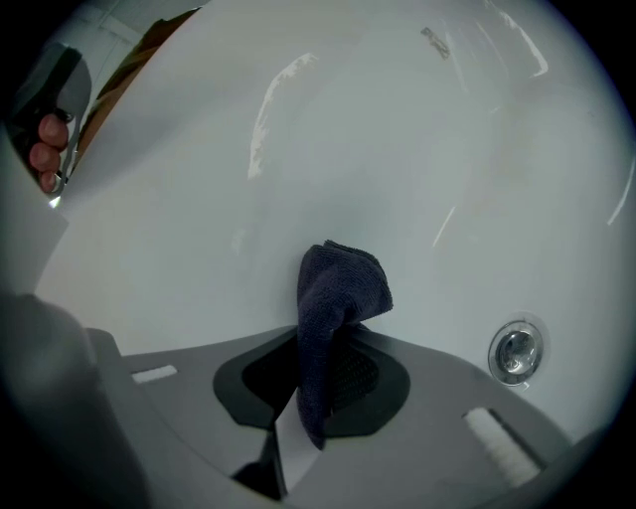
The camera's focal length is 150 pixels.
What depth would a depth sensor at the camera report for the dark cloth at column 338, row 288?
0.087 metres, roughly.
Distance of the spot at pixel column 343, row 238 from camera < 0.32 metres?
Yes
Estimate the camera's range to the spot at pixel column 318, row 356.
It's roughly 0.082 metres from the lens.
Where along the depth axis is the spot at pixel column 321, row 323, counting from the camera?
Roughly 0.082 metres from the viewpoint.
